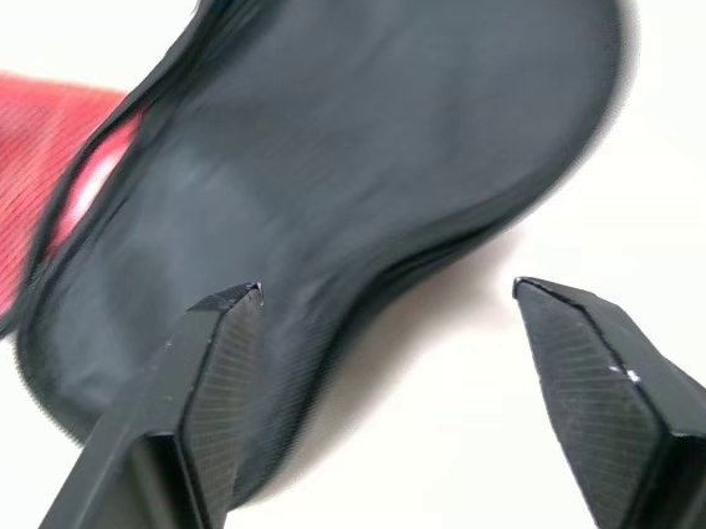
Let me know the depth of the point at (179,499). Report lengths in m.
0.06 metres.
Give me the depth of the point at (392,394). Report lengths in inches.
7 inches.
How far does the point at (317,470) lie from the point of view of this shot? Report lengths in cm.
16 centimetres.
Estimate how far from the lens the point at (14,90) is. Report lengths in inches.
9 inches.
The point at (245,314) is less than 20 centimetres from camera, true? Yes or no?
Yes.
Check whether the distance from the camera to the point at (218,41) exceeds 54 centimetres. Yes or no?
No.
